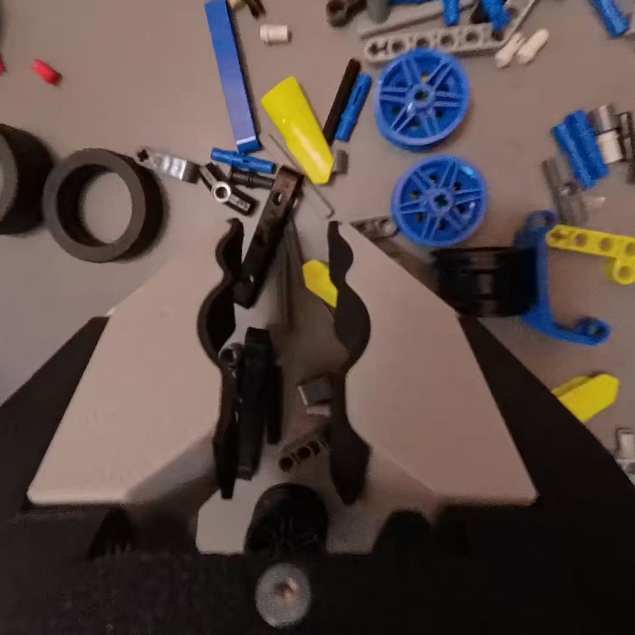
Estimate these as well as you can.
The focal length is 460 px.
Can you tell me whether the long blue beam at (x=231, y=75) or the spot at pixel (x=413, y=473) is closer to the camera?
The spot at pixel (x=413, y=473)
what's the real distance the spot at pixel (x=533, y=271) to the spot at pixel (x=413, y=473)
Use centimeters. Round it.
10 cm
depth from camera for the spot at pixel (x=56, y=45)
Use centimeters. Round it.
17 cm
